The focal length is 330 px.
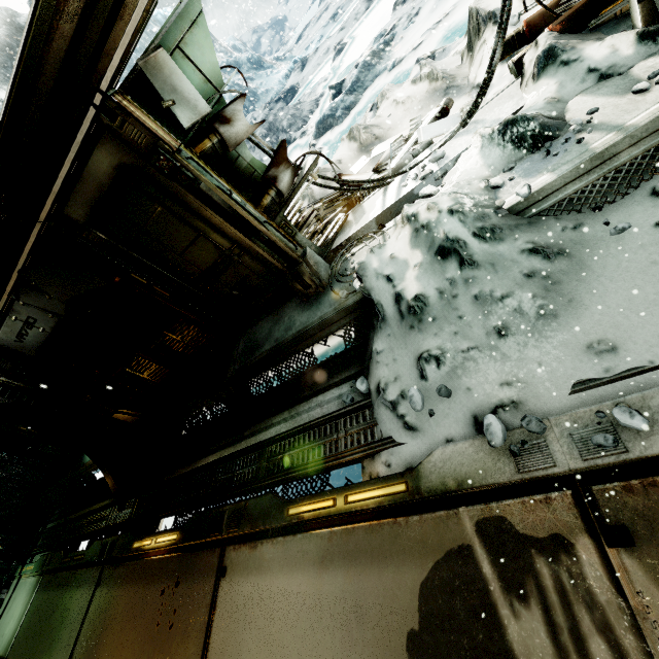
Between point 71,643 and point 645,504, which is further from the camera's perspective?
point 71,643

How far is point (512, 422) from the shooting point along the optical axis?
7.42 ft

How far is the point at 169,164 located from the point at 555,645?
4420 millimetres

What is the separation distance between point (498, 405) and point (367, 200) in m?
3.24

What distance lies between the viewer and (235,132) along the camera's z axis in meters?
3.56

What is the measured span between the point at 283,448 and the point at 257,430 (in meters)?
0.68

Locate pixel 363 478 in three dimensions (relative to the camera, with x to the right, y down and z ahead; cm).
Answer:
(31, 134, 297)

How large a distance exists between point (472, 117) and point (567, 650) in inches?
175

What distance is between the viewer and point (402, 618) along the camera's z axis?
7.23ft

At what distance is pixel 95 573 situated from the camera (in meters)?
5.72

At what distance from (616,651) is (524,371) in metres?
1.46

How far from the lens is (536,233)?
8.47ft

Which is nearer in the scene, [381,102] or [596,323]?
[596,323]

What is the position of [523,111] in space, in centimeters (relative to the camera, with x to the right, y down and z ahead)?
(182, -204, 308)

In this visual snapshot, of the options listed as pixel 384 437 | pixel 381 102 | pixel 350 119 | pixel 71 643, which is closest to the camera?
pixel 384 437

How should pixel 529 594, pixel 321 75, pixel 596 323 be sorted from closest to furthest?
pixel 529 594, pixel 596 323, pixel 321 75

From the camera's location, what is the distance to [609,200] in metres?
2.45

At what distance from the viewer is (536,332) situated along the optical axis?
7.89ft

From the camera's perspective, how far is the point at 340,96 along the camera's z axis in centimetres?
1134

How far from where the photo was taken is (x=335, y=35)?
19.4m

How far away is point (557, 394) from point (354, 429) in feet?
5.73

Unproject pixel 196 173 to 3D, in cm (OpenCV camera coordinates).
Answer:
(-131, -154, 324)

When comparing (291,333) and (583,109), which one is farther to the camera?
(291,333)
